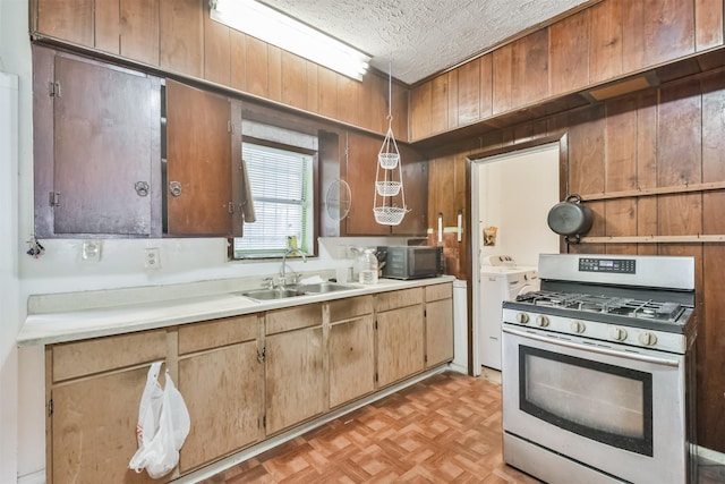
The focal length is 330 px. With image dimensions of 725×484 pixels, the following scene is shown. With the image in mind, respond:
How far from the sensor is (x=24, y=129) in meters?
1.64

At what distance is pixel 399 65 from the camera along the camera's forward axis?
9.13 feet

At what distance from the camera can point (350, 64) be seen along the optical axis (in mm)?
2564

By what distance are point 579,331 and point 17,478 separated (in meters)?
2.85

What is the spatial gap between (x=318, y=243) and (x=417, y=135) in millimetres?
1372

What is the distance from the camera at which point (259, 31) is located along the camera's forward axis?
83.0 inches

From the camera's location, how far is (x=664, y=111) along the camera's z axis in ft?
6.62

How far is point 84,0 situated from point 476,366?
3.68 m

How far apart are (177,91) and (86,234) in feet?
2.94

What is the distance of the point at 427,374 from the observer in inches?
121

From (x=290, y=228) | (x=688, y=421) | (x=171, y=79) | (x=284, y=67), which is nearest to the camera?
(x=688, y=421)

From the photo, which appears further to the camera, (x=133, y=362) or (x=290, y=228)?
(x=290, y=228)

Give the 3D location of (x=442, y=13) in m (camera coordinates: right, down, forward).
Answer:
(0.52, -1.49, 2.13)

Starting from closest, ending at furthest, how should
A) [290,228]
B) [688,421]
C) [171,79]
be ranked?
1. [688,421]
2. [171,79]
3. [290,228]

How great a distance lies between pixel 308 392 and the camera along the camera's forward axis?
84.3 inches

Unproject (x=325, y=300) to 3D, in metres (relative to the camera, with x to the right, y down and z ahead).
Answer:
(-0.25, 0.40, 2.22)

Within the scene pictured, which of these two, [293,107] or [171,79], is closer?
[171,79]

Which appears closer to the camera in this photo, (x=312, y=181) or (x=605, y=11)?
(x=605, y=11)

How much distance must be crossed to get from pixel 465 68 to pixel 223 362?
278 cm

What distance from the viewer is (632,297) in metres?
1.98

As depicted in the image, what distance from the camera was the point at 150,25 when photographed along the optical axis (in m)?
1.76

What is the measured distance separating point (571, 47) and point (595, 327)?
1.76 meters

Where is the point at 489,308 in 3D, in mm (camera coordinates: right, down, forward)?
(1244, 652, 3201)
